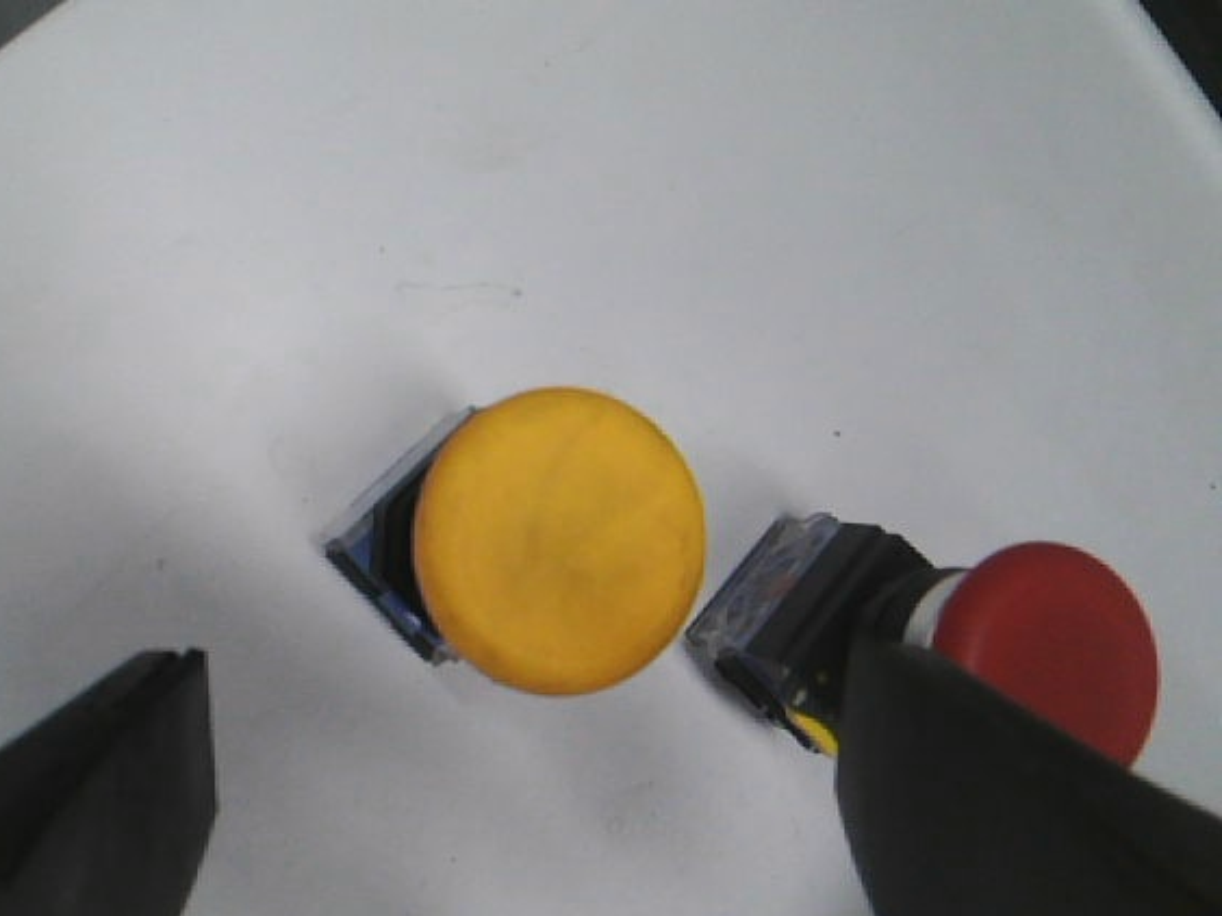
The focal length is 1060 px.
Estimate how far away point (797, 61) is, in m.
0.233
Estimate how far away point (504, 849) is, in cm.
20.5
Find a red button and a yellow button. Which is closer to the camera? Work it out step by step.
Red button: pixel (1040, 619), depth ~ 15.5 cm
Yellow button: pixel (558, 543), depth ~ 13.2 cm
Depths: 13.2 < 15.5
Closer to the camera: yellow button
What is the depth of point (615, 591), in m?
0.134
